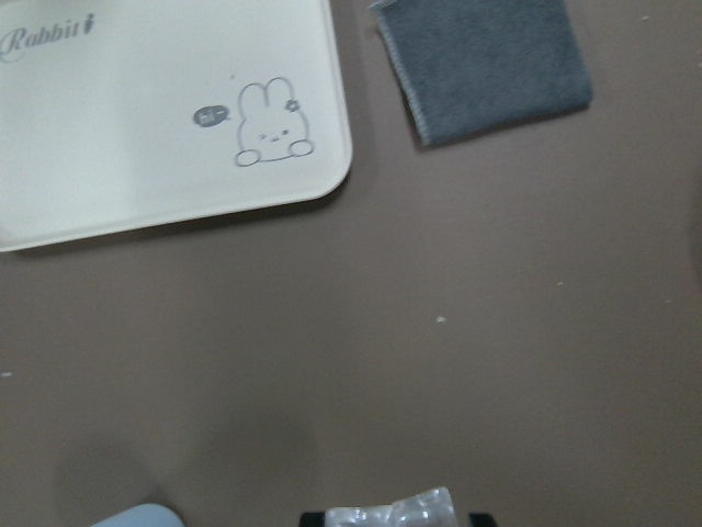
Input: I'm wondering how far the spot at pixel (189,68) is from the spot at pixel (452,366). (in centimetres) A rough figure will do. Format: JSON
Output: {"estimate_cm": 30}
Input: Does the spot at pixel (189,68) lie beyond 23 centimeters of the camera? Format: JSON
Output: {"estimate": true}
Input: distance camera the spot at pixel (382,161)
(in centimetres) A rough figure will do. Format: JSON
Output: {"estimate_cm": 37}
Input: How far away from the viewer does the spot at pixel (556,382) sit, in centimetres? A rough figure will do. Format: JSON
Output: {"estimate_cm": 34}
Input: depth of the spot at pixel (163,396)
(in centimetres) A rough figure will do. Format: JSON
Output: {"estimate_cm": 37}
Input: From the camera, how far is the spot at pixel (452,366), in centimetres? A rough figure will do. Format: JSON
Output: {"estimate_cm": 35}
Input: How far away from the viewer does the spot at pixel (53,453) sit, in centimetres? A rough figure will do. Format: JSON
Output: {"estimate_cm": 38}
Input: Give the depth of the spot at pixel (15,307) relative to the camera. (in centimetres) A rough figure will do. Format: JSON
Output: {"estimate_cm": 39}
